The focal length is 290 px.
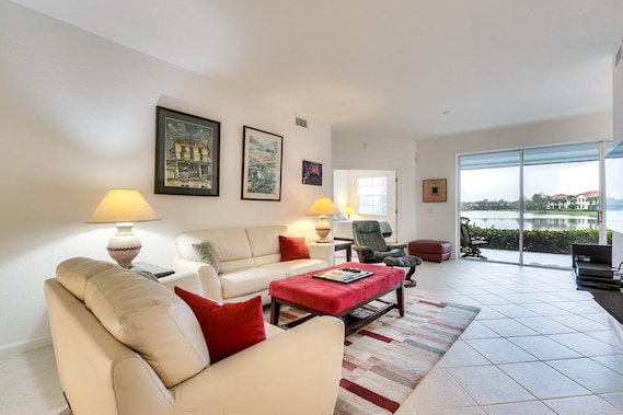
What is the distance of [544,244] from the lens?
17.6 feet

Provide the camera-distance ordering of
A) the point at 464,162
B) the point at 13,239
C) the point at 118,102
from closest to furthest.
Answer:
the point at 13,239 < the point at 118,102 < the point at 464,162

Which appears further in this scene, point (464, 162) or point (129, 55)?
point (464, 162)

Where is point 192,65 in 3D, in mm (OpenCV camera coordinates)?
(-1288, -1547, 3268)

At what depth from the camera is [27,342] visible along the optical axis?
242 centimetres

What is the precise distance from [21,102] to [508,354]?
13.9 ft

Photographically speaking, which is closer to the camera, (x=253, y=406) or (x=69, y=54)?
(x=253, y=406)

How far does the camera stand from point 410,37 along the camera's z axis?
8.55ft

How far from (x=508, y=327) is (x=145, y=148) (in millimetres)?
3929

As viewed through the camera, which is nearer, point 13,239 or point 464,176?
point 13,239

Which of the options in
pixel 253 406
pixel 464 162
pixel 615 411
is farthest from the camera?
pixel 464 162

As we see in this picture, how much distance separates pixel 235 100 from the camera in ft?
12.7

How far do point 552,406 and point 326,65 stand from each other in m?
3.31

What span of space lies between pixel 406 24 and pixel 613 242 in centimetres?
288

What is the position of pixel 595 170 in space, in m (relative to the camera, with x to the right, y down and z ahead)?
(4.81, -0.63, 4.77)

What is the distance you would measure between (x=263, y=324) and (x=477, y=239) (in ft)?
20.6

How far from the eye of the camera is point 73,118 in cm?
262

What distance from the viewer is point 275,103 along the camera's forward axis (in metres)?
4.38

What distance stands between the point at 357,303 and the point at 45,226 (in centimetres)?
261

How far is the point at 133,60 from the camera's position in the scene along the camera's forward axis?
9.72ft

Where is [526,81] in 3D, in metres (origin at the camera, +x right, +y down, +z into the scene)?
(2.61, -1.53, 3.46)

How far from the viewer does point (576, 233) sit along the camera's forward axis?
16.4ft

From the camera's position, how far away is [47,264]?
2.51 metres
